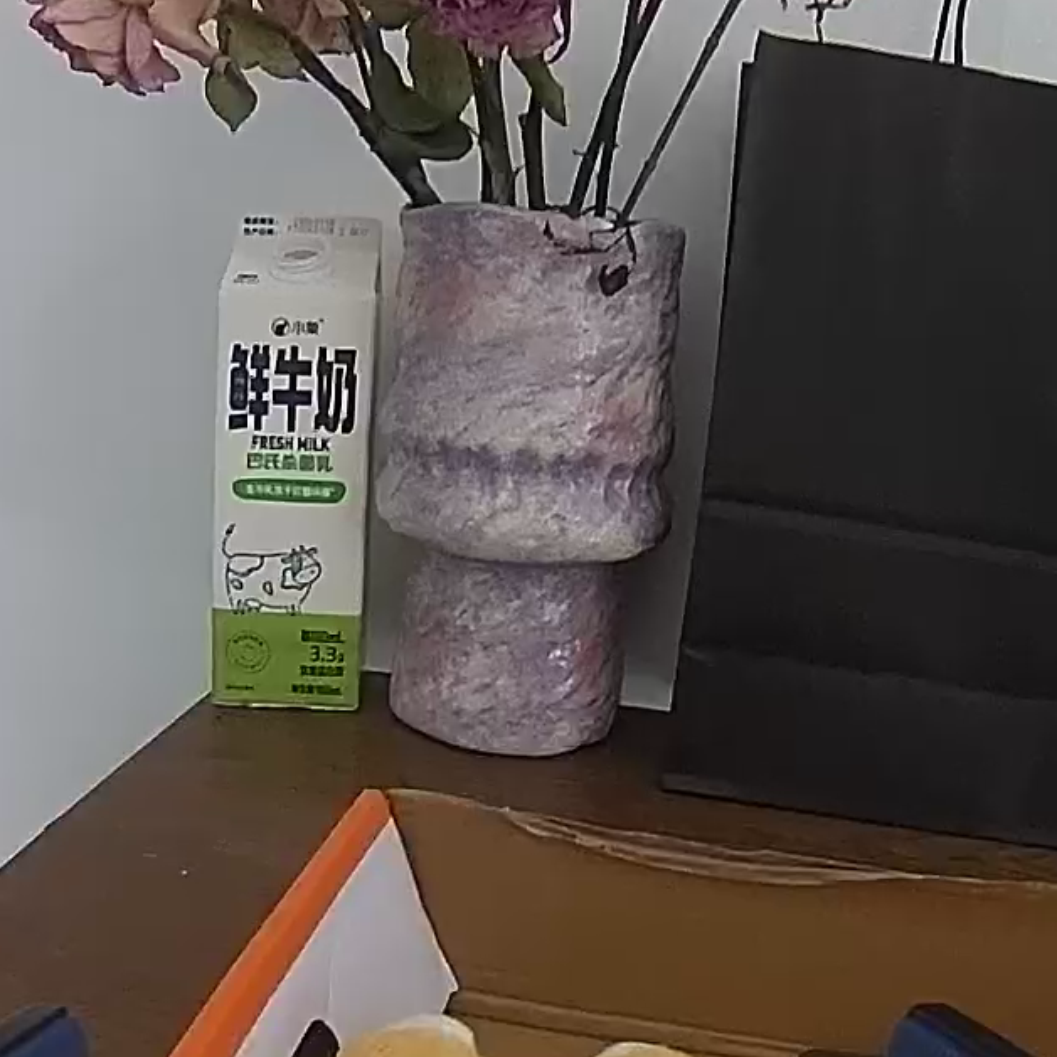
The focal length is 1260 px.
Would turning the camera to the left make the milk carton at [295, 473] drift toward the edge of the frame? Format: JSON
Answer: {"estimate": "no"}
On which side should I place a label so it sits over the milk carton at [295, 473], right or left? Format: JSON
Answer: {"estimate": "left"}
